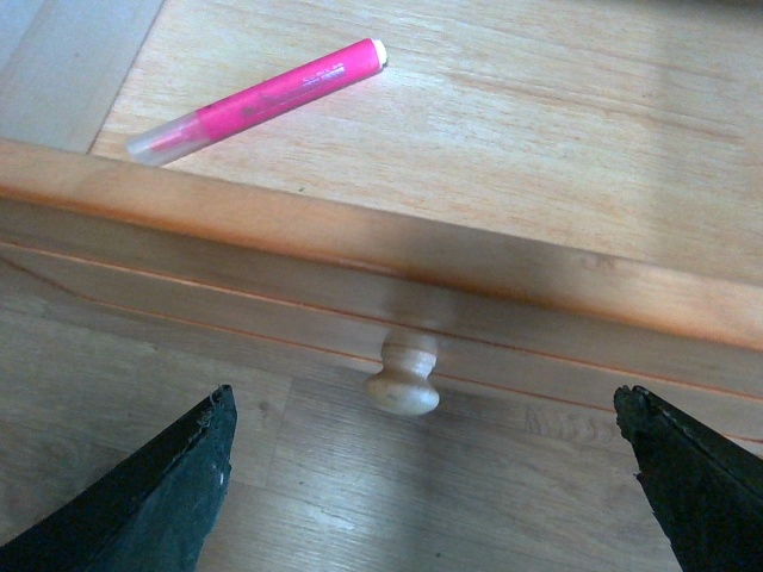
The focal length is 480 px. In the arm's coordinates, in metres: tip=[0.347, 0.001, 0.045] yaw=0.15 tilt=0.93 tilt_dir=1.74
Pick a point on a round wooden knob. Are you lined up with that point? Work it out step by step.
Round wooden knob: pixel (403, 375)
Spot straight below the gripper: (396, 473)
Error right in the image ≈ -0.003 m
Error up in the image ≈ 0.015 m
Image right, in the arm's axes = (cos(yaw), sin(yaw)) = (cos(0.15), sin(0.15)) = (0.989, 0.149)
Image up, in the arm's axes = (-sin(yaw), cos(yaw)) = (-0.149, 0.989)
Move = error right * image right + error up * image up = -0.003 * (0.989, 0.149) + 0.015 * (-0.149, 0.989) = (-0.005, 0.014) m
Target = tip + move = (0.347, 0.001) + (-0.005, 0.014) = (0.342, 0.015) m
Distance to move = sqrt((-0.005)^2 + 0.014^2) = 0.015 m
Lined up (within 0.02 m)? 0.015 < 0.02, so yes
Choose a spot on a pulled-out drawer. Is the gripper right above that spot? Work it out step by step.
Pulled-out drawer: pixel (501, 273)
Spot straight below the gripper: (396, 473)
Error right in the image ≈ 0.014 m
Error up in the image ≈ 0.019 m
Image right, in the arm's axes = (cos(yaw), sin(yaw)) = (cos(0.15), sin(0.15)) = (0.989, 0.149)
Image up, in the arm's axes = (-sin(yaw), cos(yaw)) = (-0.149, 0.989)
Move = error right * image right + error up * image up = 0.014 * (0.989, 0.149) + 0.019 * (-0.149, 0.989) = (0.011, 0.021) m
Target = tip + move = (0.347, 0.001) + (0.011, 0.021) = (0.358, 0.022) m
Distance to move = sqrt(0.011^2 + 0.021^2) = 0.024 m
Lined up (within 0.02 m)? 0.024 >= 0.02, so no
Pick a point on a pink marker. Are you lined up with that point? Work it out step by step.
Pink marker: pixel (256, 100)
Spot straight below the gripper: (396, 473)
Error right in the image ≈ -0.070 m
Error up in the image ≈ 0.148 m
Image right, in the arm's axes = (cos(yaw), sin(yaw)) = (cos(0.15), sin(0.15)) = (0.989, 0.149)
Image up, in the arm's axes = (-sin(yaw), cos(yaw)) = (-0.149, 0.989)
Move = error right * image right + error up * image up = -0.070 * (0.989, 0.149) + 0.148 * (-0.149, 0.989) = (-0.091, 0.136) m
Target = tip + move = (0.347, 0.001) + (-0.091, 0.136) = (0.256, 0.137) m
Distance to move = sqrt((-0.091)^2 + 0.136^2) = 0.164 m
Lined up (within 0.02 m)? 0.164 >= 0.02, so no
